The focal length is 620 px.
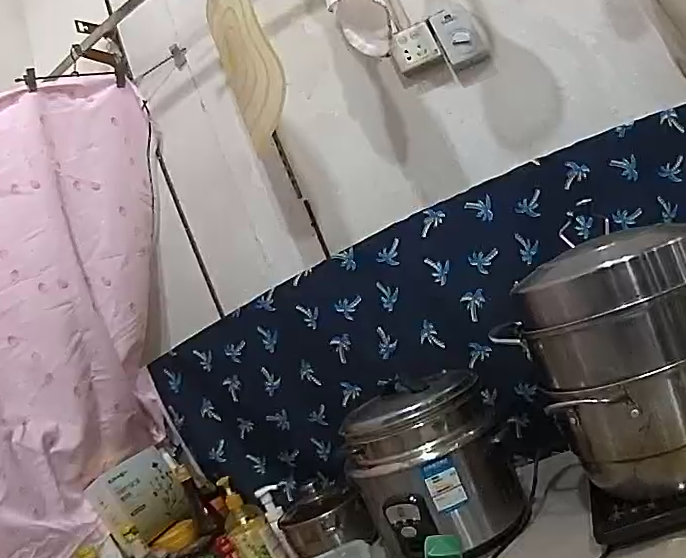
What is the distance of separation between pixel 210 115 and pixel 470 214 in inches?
25.86

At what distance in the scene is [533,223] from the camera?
1040 millimetres

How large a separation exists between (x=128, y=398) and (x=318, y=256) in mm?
498

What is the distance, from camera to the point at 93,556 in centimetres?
98.6

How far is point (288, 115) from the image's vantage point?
131.0cm

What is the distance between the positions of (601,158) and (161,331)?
101.5cm

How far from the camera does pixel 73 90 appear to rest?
1.255 m

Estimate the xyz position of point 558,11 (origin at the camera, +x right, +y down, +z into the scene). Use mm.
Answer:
(396, -563, 1121)

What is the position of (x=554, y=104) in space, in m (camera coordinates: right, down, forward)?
(0.391, -0.357, 1.133)

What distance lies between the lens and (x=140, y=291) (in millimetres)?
1337

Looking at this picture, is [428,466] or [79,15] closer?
[428,466]

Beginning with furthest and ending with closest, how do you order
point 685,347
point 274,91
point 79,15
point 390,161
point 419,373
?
1. point 79,15
2. point 390,161
3. point 419,373
4. point 274,91
5. point 685,347

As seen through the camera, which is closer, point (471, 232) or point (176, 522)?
point (471, 232)

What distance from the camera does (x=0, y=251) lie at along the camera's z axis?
107.5cm

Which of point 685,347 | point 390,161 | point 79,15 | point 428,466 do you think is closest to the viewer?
point 685,347

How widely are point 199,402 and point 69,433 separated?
0.313m

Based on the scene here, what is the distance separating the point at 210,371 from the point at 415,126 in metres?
0.654

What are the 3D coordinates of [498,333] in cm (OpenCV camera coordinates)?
(27.5, 9.4, 107.5)

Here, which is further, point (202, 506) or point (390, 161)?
point (390, 161)

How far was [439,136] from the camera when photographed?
120.9cm

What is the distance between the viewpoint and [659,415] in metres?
0.655

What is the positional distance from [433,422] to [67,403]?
711 millimetres

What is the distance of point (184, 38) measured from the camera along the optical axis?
1.379 meters
